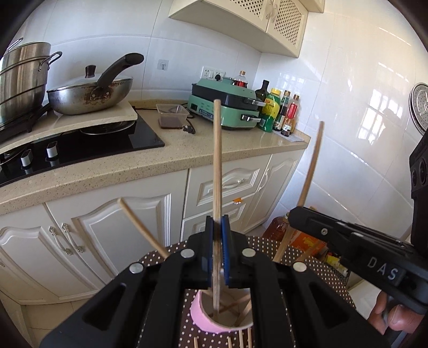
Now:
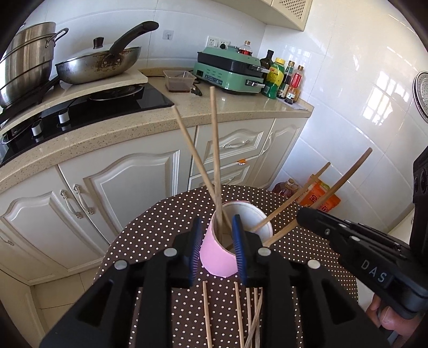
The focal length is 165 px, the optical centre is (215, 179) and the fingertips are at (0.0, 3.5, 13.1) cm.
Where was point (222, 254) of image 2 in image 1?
[212, 326]
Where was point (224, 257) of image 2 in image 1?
[213, 327]
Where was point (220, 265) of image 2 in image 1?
[211, 328]
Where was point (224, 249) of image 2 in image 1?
[213, 323]
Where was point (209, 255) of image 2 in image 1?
[200, 320]
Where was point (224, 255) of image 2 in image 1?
[213, 327]
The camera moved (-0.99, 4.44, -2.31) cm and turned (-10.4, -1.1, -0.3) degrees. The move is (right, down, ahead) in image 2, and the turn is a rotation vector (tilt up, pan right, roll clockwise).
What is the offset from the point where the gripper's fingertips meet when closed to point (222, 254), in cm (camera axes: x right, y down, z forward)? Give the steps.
Match in image 1: (212, 326)
Lens distortion: too large to triangulate
Depth by eye ≈ 17.3 cm
Right of the camera ≈ 0.8 cm
Down from the camera ≈ 8.5 cm
From the fingertips = (right, down, depth) − fingertips = (0.8, 8.5, 17.3) − (0.0, 3.5, 13.1) = (0.8, 5.0, 4.2) cm
Between the fingers? no
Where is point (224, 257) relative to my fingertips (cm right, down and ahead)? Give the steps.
Match in image 1: (213, 327)
Lens distortion: too large to triangulate
Depth by eye ≈ 17.5 cm
Right of the camera ≈ 1.0 cm
Down from the camera ≈ 9.0 cm
From the fingertips = (right, down, depth) − fingertips = (1.0, 9.0, 17.5) − (0.0, 3.5, 13.1) = (1.0, 5.5, 4.4) cm
Between the fingers? no
